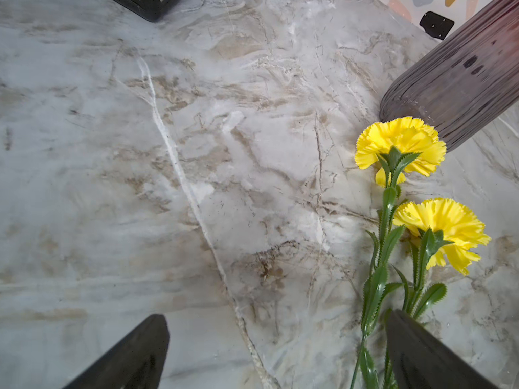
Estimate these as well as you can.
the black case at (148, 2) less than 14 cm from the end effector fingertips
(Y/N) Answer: N
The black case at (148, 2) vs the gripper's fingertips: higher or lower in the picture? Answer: higher
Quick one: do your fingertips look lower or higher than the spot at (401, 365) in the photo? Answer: higher
